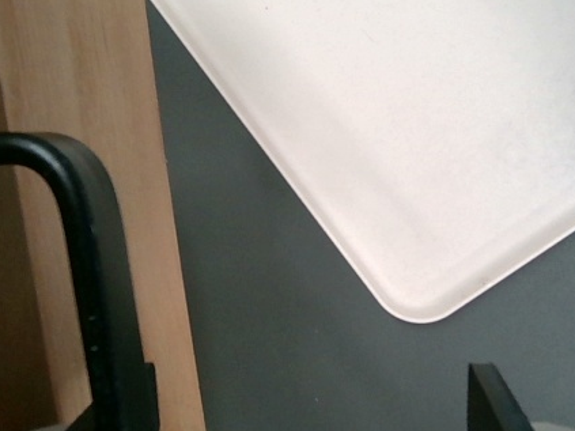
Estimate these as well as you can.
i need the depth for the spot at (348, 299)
~0.384 m
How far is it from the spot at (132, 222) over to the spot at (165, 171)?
~0.037 m
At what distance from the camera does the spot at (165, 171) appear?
~0.224 m
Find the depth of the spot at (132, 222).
~0.194 m
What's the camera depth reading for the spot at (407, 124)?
~0.351 m
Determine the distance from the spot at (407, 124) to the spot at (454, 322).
~0.146 m
